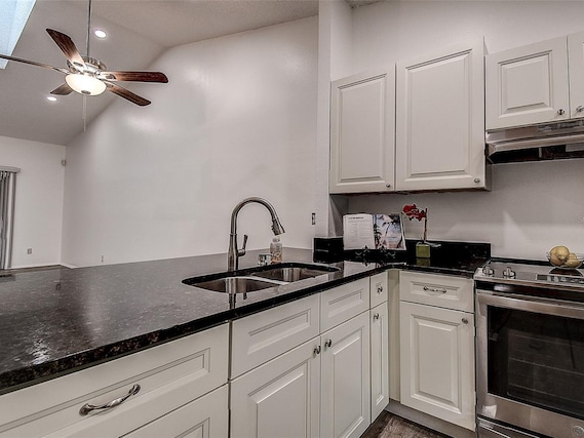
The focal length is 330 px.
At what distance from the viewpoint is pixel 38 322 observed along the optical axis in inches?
30.2

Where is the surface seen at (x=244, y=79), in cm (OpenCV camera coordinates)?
(-49, -145, 343)

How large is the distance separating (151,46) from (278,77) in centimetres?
222

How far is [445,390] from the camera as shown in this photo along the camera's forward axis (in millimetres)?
1774

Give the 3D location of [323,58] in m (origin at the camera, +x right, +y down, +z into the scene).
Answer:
(0.24, -1.23, 2.54)

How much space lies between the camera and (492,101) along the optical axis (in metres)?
1.89

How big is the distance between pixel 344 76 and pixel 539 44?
127cm

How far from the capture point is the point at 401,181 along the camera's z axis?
86.4 inches

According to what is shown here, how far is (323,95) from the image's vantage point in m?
2.53

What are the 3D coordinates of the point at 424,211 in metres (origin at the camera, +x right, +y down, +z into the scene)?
(0.91, -0.05, 2.27)

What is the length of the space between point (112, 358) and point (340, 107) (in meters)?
2.23

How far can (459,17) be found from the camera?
232cm

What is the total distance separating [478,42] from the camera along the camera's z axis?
1.92m

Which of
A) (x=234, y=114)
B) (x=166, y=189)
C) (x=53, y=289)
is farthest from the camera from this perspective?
(x=166, y=189)

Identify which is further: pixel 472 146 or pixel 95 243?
pixel 95 243

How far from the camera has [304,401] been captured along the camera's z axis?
1238mm

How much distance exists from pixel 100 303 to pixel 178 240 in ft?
10.6

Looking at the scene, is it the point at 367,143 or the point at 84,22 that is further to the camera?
the point at 84,22

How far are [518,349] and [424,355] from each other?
47 cm

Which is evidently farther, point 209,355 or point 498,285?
point 498,285

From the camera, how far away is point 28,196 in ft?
21.7

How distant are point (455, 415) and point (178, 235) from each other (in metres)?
3.34

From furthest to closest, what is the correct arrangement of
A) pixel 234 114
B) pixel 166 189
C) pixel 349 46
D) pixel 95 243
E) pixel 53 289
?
pixel 95 243 → pixel 166 189 → pixel 234 114 → pixel 349 46 → pixel 53 289
